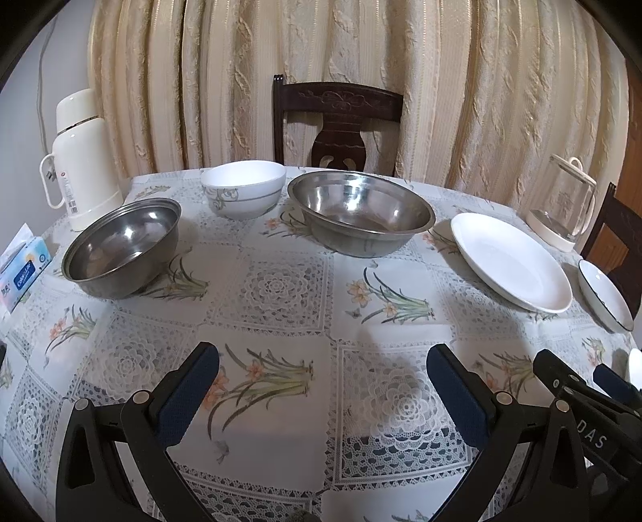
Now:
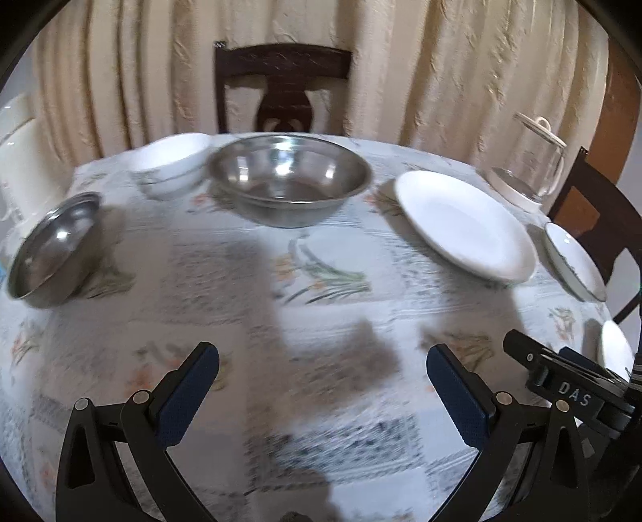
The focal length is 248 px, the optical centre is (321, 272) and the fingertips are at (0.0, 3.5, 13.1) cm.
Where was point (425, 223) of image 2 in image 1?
[476, 261]
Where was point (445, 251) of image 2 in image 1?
[496, 284]
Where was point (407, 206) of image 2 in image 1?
[462, 244]
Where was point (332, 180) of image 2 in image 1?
[397, 218]
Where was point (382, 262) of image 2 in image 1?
[442, 292]
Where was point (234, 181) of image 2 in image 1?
[310, 210]
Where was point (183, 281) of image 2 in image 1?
[263, 294]
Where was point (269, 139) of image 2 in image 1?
[342, 175]
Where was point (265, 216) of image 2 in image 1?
[341, 244]
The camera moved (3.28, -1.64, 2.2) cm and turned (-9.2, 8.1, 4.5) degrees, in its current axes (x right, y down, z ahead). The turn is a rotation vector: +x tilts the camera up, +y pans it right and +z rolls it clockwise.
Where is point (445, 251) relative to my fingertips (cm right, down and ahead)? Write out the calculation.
In image 1: (496, 284)
Lens distortion: too large to triangulate
Depth by eye: about 20.5 cm
Right of the camera: about 11.3 cm
Down from the camera: about -1.9 cm
From the fingertips = (right, down, depth) - fingertips = (11.3, -1.9, 20.5) - (0.0, 3.5, 13.1) = (11.3, -5.4, 7.4) cm
Between the fingers? no
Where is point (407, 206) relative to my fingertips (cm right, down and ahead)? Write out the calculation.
In image 1: (462, 244)
Lens distortion: too large to triangulate
Depth by eye: about 25.7 cm
Right of the camera: about 9.6 cm
Down from the camera: about -7.4 cm
From the fingertips = (right, down, depth) - fingertips = (9.6, -7.4, 25.7) - (0.0, 3.5, 13.1) = (9.6, -10.9, 12.6) cm
Between the fingers? no
